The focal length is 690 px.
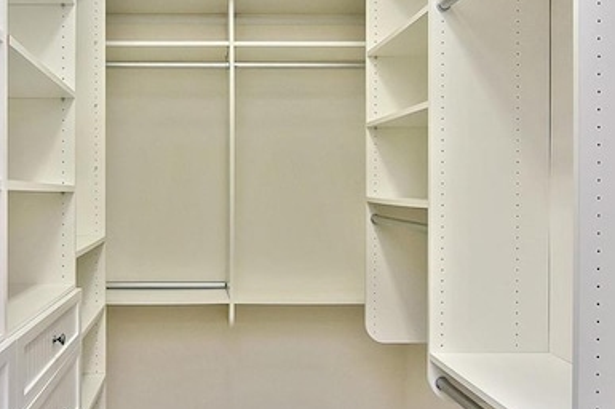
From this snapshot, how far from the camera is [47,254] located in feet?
6.85

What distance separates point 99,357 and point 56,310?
1.02 m

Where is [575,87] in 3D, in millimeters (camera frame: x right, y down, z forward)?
(466, -205, 1223)

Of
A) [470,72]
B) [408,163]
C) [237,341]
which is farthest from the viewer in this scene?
[237,341]

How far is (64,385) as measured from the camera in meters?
1.94

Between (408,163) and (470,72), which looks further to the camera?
(408,163)

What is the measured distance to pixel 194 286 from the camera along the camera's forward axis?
315cm

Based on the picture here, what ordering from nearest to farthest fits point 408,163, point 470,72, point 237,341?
point 470,72, point 408,163, point 237,341

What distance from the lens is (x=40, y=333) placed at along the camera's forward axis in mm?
1645

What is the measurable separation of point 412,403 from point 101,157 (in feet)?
5.60

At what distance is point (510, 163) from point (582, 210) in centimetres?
77

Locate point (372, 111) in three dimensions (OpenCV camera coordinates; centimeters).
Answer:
(25, -36, 269)

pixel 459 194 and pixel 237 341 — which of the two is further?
pixel 237 341

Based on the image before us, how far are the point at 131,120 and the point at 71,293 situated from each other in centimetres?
129

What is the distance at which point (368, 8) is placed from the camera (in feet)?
8.84

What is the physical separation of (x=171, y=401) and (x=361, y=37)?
188cm

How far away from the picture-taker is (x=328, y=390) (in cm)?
323

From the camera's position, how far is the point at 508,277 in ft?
6.43

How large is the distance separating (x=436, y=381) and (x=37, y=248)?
4.07 ft

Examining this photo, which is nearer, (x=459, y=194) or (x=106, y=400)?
(x=459, y=194)

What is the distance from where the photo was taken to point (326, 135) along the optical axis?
10.5 feet

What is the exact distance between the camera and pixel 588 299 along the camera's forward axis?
1.20m

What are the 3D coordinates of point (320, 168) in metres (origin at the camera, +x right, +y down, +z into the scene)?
(0.06, -0.17, 3.21)
